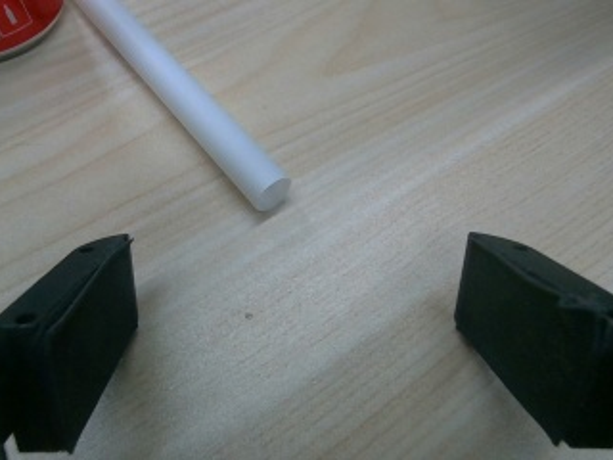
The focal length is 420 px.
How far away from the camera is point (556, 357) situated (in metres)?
0.070

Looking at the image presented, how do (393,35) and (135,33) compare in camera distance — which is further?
(393,35)

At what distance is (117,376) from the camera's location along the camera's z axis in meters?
0.091

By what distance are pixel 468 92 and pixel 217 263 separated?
4.07 inches

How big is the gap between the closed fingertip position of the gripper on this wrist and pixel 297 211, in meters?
0.013

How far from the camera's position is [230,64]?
0.474ft

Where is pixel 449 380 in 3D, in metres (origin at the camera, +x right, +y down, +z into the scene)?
(0.033, 0.035, 0.099)

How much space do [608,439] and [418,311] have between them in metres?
0.044

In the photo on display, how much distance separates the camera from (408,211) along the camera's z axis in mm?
121

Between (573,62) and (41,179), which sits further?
(573,62)

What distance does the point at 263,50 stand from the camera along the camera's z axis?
5.87 inches

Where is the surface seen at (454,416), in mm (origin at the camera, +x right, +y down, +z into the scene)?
(33, 42, 95)

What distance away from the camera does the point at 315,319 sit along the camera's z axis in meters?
0.103

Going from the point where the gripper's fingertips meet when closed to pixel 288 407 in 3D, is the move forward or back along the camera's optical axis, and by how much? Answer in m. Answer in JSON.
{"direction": "back", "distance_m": 0.022}

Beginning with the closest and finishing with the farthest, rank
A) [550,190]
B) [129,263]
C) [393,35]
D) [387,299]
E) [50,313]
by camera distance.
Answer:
[50,313]
[129,263]
[387,299]
[550,190]
[393,35]

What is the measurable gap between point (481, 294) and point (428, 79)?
0.297ft

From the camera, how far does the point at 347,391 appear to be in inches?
3.75

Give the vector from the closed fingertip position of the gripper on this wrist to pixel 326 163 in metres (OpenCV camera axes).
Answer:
(0.007, -0.027, 0.013)

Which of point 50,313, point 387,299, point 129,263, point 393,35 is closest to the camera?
point 50,313

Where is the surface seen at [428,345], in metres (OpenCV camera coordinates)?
(0.029, 0.028, 0.103)

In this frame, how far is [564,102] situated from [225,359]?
0.455 ft

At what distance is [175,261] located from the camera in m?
0.106

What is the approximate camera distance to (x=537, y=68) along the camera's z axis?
15.6 centimetres

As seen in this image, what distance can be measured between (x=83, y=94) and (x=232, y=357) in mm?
101

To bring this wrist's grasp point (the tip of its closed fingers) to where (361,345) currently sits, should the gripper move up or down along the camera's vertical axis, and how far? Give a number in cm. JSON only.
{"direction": "down", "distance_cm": 2.0}

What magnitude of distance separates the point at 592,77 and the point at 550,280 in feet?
0.394

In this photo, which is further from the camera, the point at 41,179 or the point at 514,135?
the point at 514,135
